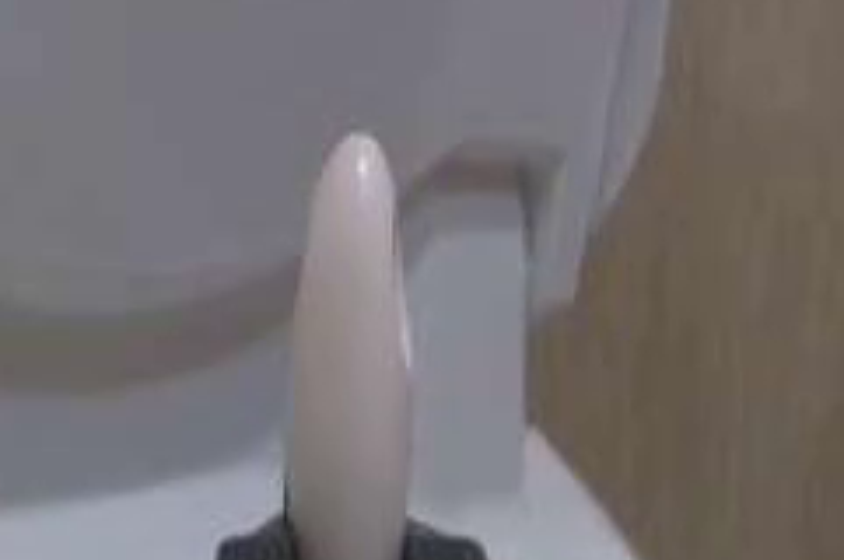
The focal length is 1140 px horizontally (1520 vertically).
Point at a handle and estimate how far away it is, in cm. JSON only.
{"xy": [348, 358], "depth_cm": 19.2}
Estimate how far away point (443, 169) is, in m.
0.358
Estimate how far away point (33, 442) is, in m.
0.276
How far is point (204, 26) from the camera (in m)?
0.275
